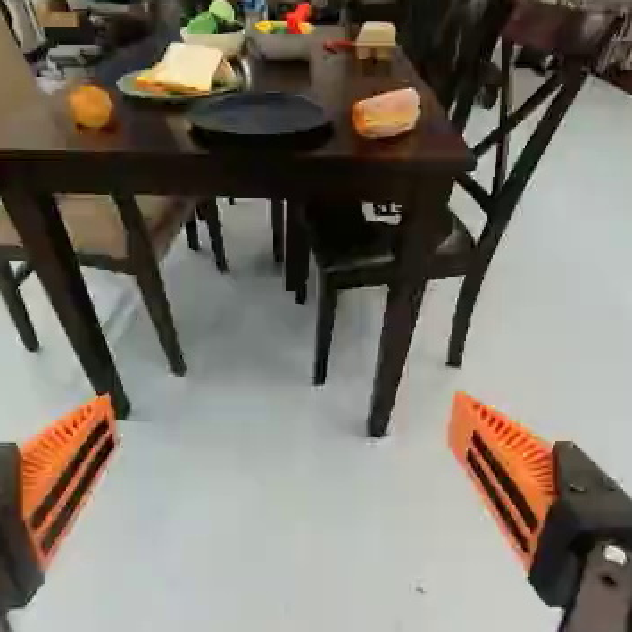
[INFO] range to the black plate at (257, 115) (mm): 750
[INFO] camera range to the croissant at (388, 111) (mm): 633
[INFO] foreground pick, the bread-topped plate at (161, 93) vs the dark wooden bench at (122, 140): dark wooden bench
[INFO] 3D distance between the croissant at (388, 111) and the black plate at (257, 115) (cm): 24
